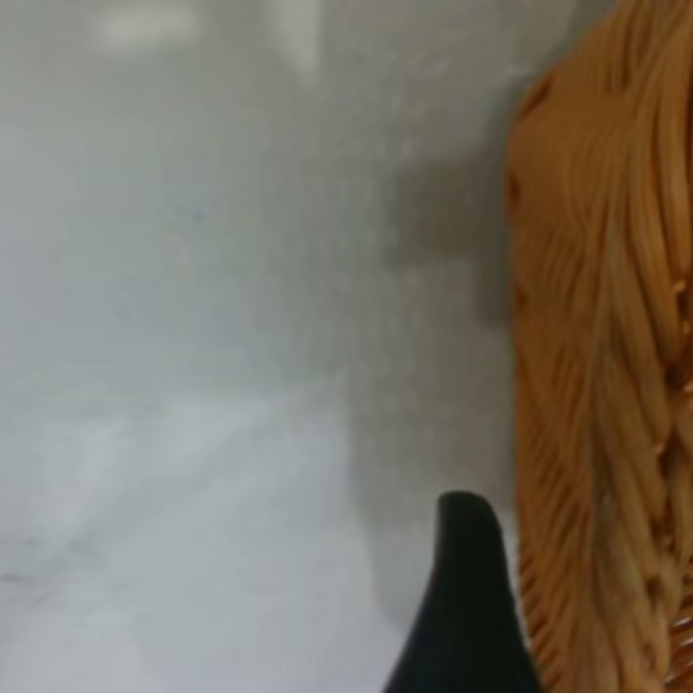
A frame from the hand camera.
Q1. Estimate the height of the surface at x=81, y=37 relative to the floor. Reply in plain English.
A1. It's 0.0cm up.

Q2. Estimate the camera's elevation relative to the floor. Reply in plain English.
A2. The camera is at 17.9cm.

